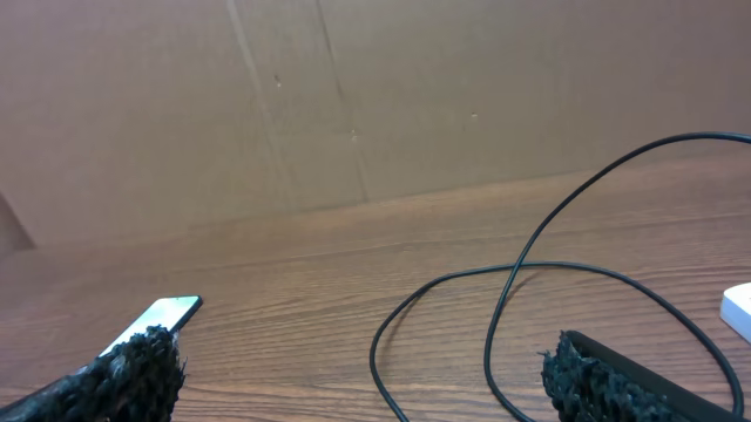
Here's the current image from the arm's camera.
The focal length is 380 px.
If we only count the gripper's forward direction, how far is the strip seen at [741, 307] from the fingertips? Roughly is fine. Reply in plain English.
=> Approximately 146 mm.
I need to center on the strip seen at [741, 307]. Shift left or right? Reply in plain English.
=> Hmm, right.
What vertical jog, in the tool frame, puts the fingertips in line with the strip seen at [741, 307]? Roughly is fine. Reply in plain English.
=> You'd move 104 mm down.
